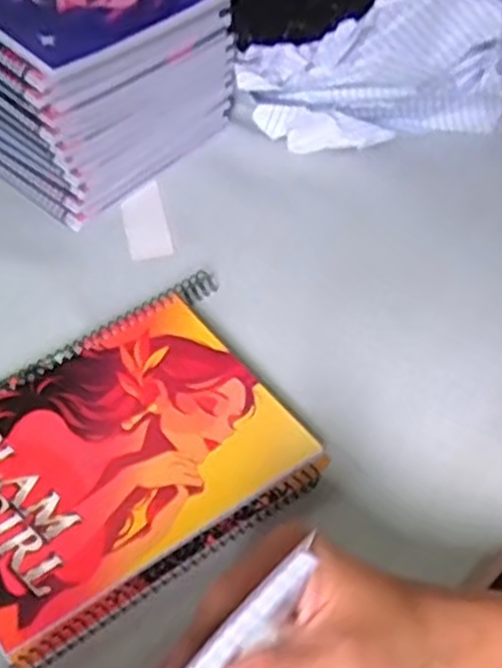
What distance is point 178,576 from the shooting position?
1.291 feet

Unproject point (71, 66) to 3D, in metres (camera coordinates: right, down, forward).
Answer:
(-0.108, -0.157, 0.499)

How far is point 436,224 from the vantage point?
588 millimetres

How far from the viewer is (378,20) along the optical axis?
1.830ft

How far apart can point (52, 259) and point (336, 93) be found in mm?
234

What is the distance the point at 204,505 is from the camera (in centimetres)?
41.1

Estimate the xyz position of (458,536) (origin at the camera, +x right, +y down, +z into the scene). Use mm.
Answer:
(111, 110, 420)

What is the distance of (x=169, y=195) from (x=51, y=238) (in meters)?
0.092

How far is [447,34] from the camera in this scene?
579 millimetres

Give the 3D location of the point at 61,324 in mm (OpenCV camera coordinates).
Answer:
(-125, -5, 523)

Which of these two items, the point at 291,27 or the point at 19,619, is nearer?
the point at 19,619

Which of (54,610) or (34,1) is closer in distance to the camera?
(54,610)

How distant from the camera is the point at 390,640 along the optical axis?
288mm

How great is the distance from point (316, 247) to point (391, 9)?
15.5 centimetres

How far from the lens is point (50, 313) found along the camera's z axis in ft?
1.735

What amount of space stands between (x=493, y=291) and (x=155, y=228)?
9.35 inches

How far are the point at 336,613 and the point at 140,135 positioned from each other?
389 millimetres

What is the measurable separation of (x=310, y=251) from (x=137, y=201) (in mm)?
131

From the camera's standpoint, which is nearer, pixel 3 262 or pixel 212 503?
pixel 212 503

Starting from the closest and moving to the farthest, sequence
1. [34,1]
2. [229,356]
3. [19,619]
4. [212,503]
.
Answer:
1. [19,619]
2. [212,503]
3. [229,356]
4. [34,1]

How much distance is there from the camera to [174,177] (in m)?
0.610

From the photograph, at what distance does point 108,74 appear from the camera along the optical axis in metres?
0.524

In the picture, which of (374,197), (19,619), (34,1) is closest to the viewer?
(19,619)
